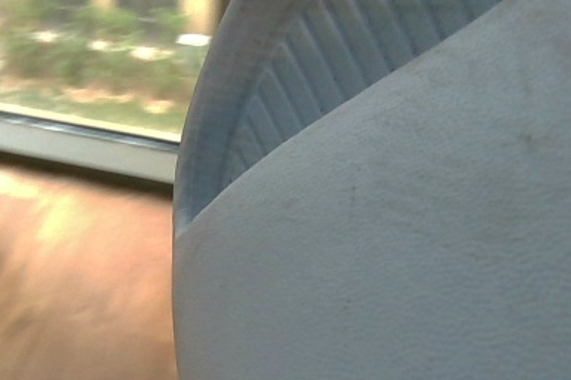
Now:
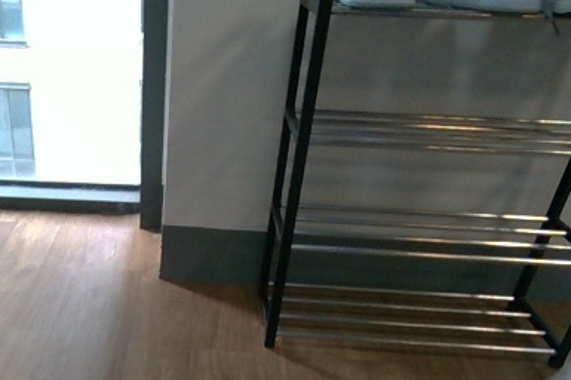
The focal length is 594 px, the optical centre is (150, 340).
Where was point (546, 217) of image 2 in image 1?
out of view
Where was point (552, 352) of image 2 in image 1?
out of view
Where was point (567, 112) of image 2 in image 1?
out of view
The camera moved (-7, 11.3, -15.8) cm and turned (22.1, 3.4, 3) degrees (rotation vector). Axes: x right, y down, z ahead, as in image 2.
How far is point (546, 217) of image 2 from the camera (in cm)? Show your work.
In image 1: out of view, so can't triangulate
Depth ≈ 105.7 cm
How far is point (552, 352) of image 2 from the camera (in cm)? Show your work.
In image 1: out of view, so can't triangulate
Depth ≈ 97.2 cm
